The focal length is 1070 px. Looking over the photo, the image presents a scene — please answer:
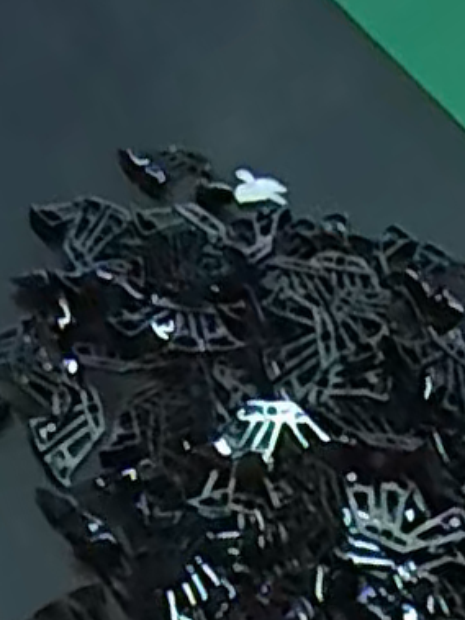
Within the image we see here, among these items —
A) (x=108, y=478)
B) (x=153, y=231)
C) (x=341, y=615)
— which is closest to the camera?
(x=341, y=615)

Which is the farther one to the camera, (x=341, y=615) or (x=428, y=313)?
(x=428, y=313)

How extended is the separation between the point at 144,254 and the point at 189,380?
6.1 cm

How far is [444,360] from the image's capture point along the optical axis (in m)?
0.38

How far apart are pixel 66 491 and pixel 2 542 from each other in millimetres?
27

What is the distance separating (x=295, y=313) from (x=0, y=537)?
0.427ft

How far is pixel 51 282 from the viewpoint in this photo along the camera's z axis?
16.28 inches

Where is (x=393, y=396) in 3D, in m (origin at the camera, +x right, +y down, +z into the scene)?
(0.056, 0.030, 0.375)

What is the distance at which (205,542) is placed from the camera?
0.36 meters

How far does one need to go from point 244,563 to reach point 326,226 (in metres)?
0.14

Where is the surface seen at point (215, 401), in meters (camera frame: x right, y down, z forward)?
(-0.006, 0.032, 0.377)

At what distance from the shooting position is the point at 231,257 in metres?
0.41

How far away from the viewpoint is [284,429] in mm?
365

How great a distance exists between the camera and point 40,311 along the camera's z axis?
0.41 metres

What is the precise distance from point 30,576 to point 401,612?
0.408 feet

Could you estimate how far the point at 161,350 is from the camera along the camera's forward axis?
394 mm

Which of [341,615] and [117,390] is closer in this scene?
[341,615]

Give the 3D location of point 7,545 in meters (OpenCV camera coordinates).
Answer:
(-0.077, 0.081, 0.367)

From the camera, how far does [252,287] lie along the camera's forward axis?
0.40m

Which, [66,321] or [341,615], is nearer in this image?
[341,615]

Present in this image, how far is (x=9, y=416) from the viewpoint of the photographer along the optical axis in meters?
0.39

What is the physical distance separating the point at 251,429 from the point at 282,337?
39 millimetres

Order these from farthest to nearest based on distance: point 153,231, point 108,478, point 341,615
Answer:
point 153,231, point 108,478, point 341,615
